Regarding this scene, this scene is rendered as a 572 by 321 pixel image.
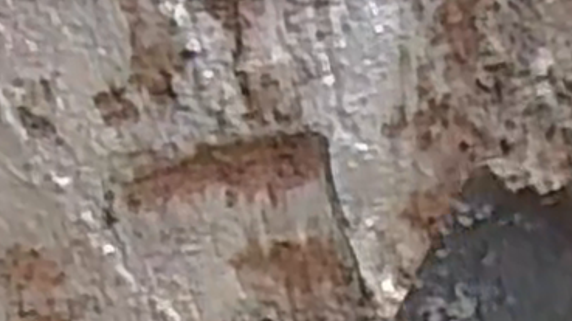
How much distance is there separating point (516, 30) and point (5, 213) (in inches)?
17.19

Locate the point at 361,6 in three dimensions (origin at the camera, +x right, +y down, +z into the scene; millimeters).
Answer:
(62, -126, 965)

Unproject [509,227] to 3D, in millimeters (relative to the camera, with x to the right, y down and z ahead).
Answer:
(139, 41, 746)

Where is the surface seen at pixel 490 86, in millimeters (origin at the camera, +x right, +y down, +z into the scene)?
(165, -60, 961)

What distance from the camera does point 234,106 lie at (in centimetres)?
93.1

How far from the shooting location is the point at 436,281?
76.0 cm

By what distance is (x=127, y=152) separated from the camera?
0.912 metres

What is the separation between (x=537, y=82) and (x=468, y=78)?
0.183 ft

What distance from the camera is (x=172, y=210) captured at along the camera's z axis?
907 millimetres

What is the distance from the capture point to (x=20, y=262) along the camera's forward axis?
881mm

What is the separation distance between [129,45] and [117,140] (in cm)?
7.8

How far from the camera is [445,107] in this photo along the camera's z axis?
3.128ft

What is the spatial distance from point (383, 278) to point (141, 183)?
0.199 meters

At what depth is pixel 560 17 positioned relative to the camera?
98.0 cm

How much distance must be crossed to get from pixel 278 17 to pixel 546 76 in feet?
0.732

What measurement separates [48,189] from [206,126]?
132 millimetres

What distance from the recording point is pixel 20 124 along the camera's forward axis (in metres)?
0.906

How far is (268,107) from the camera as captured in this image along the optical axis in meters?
0.934
